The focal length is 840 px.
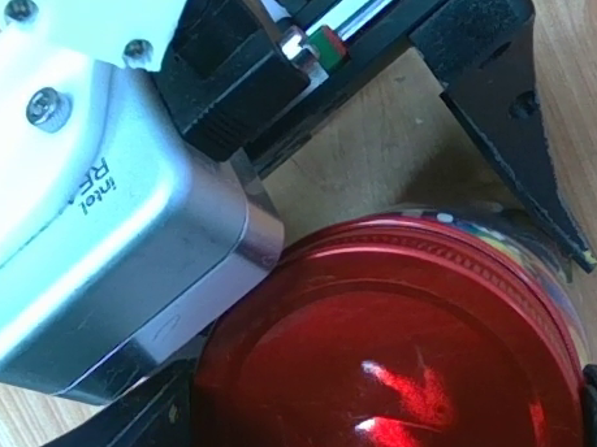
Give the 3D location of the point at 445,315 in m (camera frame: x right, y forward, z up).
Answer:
(0.021, 0.119, -0.013)

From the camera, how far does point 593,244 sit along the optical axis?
24.9cm

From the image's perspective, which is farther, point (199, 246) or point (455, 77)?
point (455, 77)

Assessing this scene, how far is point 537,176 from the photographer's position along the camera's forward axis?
0.675 ft

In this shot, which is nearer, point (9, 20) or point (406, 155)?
point (9, 20)

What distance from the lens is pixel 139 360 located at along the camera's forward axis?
12.5 centimetres

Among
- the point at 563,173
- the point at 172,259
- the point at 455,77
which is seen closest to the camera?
the point at 172,259

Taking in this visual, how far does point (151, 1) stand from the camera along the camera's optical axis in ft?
0.38

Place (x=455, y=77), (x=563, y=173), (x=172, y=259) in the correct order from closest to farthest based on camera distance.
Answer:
1. (x=172, y=259)
2. (x=455, y=77)
3. (x=563, y=173)

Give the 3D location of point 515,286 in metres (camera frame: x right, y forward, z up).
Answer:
(0.033, 0.124, -0.010)

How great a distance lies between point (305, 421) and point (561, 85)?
0.525 feet

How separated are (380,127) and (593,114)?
0.212ft

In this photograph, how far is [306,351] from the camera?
0.12 m

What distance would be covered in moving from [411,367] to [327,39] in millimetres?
66

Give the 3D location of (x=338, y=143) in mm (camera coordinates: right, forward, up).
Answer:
(13, 267, 25)

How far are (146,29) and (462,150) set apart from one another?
15.7 centimetres

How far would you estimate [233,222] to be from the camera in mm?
115

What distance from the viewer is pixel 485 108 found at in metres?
0.18

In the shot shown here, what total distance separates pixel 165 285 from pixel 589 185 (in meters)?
0.17

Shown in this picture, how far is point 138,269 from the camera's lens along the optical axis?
4.42 inches

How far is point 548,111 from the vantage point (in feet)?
0.82
